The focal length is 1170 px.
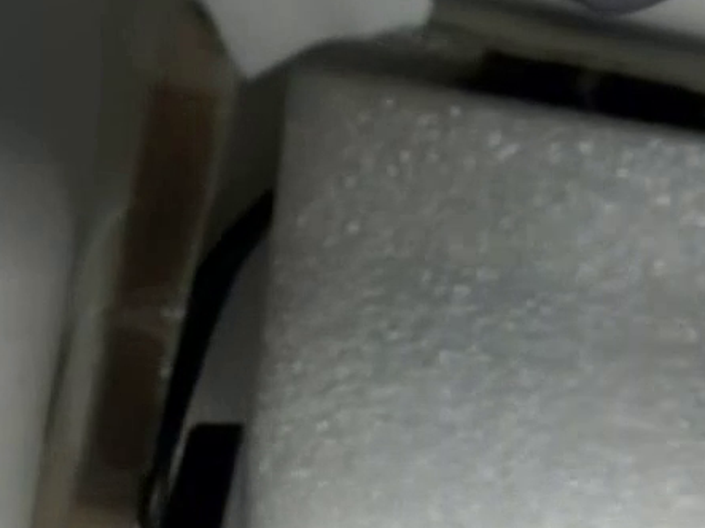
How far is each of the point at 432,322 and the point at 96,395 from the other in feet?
0.14

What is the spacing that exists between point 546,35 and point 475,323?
47 mm

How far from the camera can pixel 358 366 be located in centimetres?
15.3

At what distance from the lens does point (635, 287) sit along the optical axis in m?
0.15

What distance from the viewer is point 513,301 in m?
0.15

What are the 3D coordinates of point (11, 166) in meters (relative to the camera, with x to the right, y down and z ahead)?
(-0.049, -0.014, 0.169)

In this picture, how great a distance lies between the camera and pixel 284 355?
15.2 cm

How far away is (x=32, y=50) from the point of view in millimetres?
163

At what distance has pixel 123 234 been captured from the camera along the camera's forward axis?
140 millimetres

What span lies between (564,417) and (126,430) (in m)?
0.06

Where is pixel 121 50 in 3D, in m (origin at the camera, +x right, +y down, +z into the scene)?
(-0.033, -0.030, 0.167)

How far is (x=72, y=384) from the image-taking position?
0.538 feet

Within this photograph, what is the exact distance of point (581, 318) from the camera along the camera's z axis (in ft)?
0.50

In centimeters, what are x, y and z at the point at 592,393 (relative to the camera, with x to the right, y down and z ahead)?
(3.2, 1.8, 15.6)

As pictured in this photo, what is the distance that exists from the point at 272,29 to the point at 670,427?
0.08 metres

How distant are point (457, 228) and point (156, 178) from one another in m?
0.04

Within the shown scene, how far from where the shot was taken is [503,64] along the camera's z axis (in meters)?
0.16

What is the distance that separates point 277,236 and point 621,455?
56 millimetres
